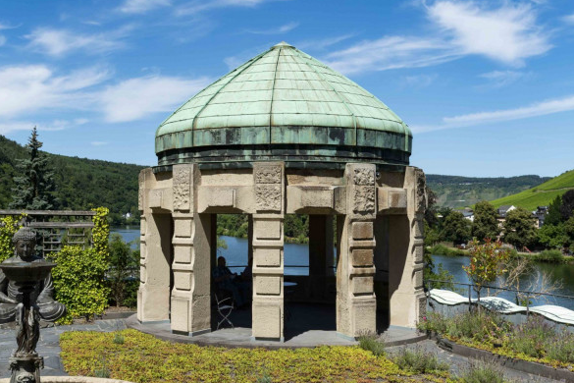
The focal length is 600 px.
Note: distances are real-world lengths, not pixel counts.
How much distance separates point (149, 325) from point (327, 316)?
5628 mm

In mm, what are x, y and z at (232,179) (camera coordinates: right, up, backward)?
(-1372, 301, -14896)

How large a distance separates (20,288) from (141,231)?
30.9 feet

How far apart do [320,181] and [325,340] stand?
390cm

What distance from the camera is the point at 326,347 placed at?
1407 centimetres

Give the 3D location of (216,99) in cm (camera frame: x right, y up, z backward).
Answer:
(-189, 242, -1599)

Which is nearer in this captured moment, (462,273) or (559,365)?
(559,365)

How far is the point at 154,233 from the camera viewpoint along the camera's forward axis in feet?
54.2

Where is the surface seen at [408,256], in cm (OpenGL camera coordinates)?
(318, -175, -1648)

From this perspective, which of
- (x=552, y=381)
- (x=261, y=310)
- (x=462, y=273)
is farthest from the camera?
(x=462, y=273)

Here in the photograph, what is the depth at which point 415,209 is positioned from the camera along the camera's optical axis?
16.5 metres

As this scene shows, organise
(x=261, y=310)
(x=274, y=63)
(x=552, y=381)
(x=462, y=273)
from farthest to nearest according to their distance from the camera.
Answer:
(x=462, y=273)
(x=274, y=63)
(x=261, y=310)
(x=552, y=381)

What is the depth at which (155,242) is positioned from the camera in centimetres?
1652

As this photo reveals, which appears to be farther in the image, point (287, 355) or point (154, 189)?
point (154, 189)

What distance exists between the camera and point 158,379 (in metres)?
11.0

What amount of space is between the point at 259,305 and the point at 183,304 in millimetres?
1991

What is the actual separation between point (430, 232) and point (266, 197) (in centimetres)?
5930

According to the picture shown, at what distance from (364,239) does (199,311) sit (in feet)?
14.7

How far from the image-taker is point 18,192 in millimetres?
45967

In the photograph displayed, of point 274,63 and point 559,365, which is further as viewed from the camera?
point 274,63

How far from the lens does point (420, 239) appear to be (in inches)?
659

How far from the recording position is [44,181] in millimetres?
46296

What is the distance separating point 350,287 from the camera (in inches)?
588
